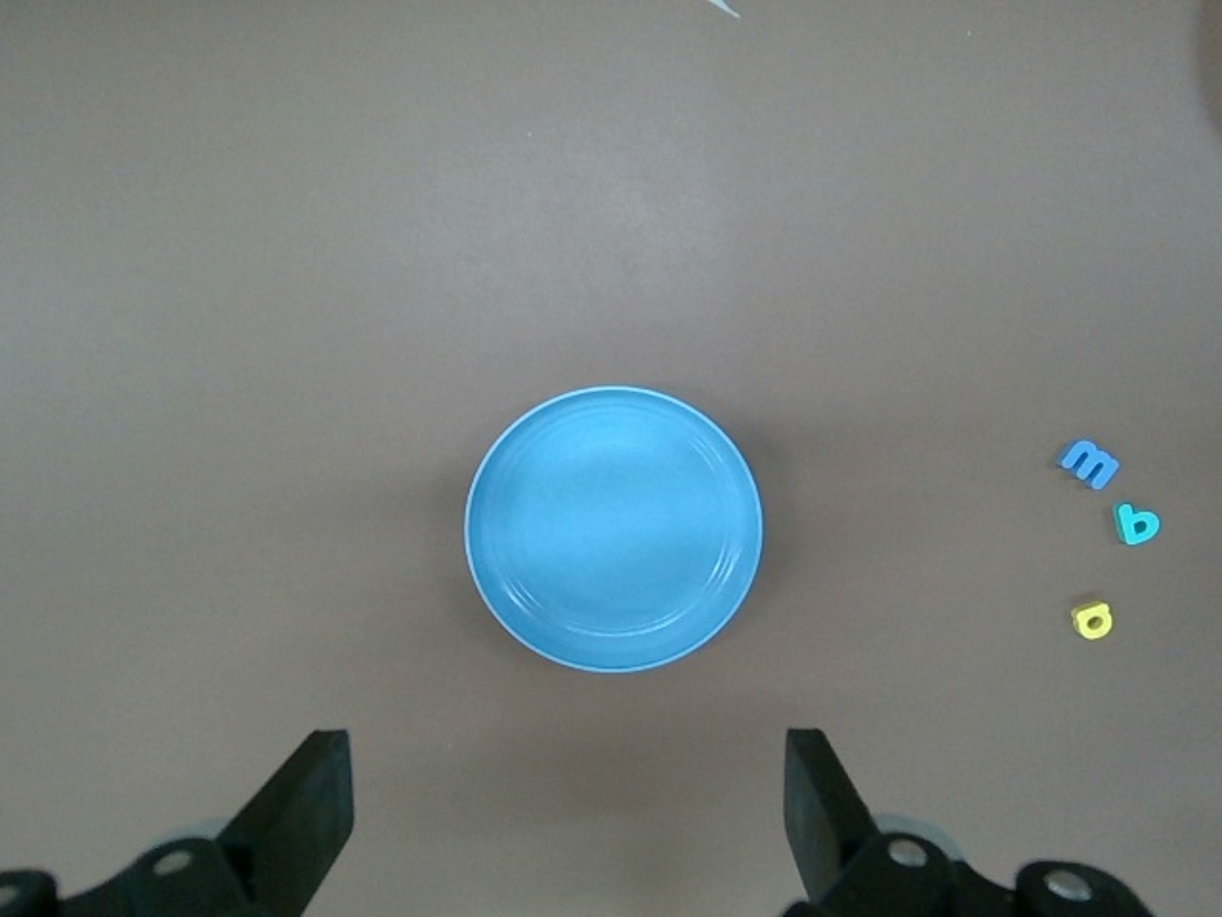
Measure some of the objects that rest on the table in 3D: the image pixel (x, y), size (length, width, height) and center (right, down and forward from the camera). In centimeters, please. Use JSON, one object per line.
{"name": "blue plate", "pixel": [610, 530], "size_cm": [19.3, 19.2, 2.0], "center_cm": [0.3, 4.9, 50.6]}

